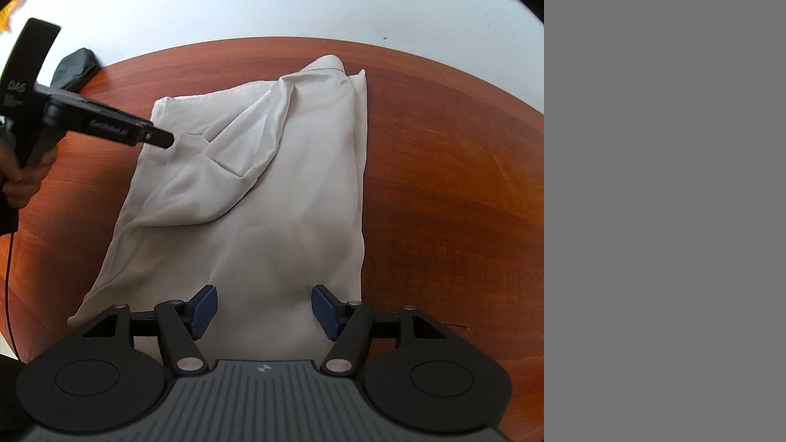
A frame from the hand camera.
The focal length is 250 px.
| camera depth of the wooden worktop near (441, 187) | 22.4 cm |
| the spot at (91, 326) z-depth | 6.9 cm |
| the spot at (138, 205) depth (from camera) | 25.7 cm |
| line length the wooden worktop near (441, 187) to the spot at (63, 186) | 54.2 cm |
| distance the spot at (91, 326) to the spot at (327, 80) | 28.4 cm |
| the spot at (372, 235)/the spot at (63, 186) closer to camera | the spot at (372, 235) |
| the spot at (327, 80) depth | 23.2 cm |
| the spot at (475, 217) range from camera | 20.4 cm |
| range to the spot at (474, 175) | 22.4 cm |
